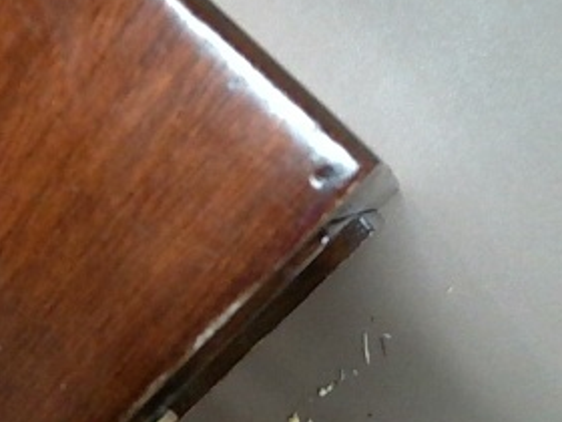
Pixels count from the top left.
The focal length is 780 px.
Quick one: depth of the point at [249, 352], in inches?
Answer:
12.7
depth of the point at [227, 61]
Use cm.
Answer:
10.8
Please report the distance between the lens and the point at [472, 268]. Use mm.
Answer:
311
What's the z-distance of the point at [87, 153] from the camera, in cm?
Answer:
11.1
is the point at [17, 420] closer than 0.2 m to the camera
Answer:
yes
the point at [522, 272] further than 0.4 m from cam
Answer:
no
